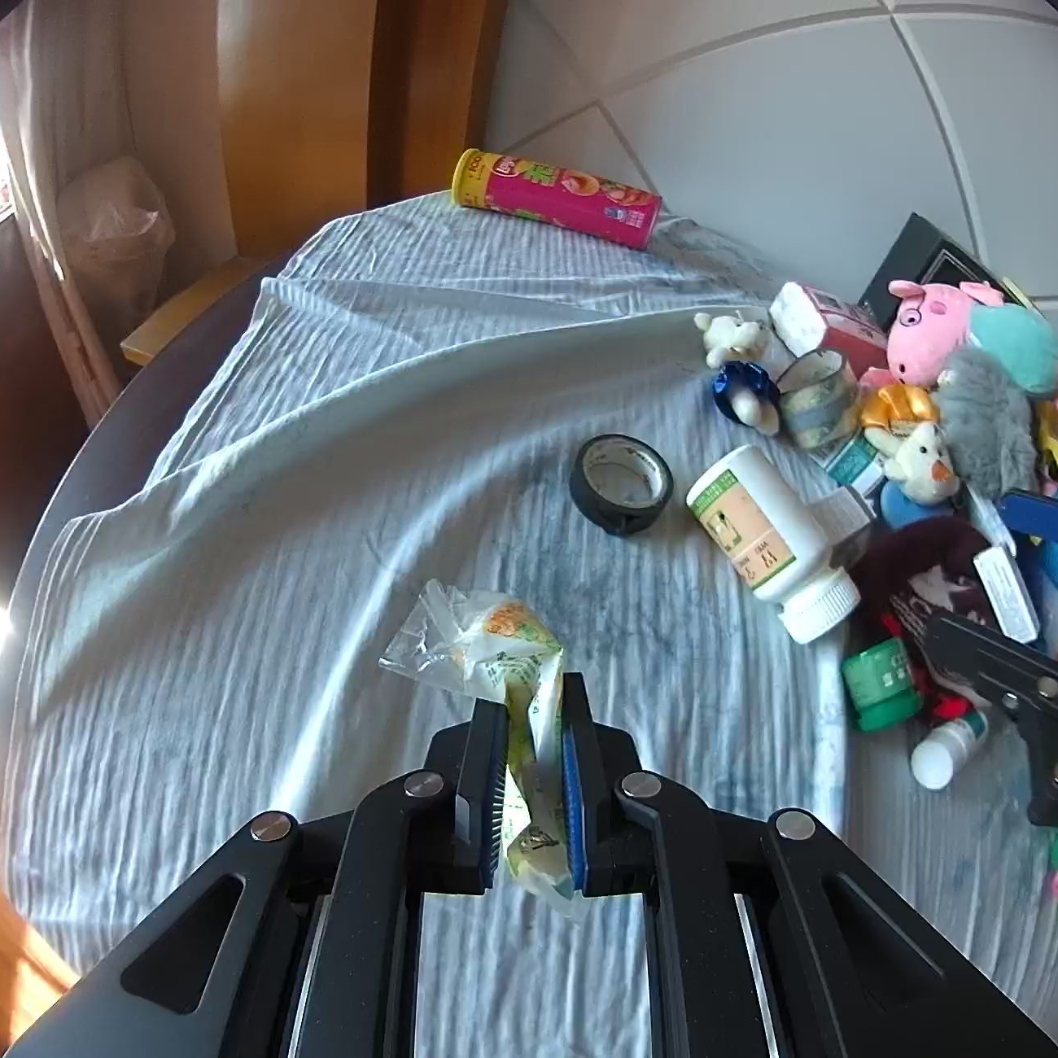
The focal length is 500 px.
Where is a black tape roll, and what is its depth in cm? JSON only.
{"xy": [621, 485], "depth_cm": 27.3}
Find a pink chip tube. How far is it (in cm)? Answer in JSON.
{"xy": [556, 196], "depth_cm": 40.5}
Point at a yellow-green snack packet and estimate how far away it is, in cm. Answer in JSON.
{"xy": [519, 692], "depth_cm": 10.3}
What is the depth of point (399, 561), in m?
0.233
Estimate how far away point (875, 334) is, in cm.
36.9
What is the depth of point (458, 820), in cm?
7.6
